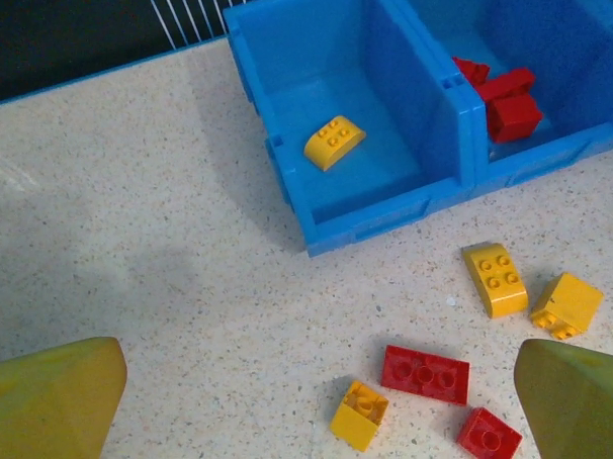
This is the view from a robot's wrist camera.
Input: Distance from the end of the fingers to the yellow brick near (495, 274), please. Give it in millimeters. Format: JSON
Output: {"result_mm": 286}
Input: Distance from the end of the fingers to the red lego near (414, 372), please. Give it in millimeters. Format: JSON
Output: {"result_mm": 244}
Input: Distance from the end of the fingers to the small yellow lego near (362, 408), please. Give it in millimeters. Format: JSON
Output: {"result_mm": 233}
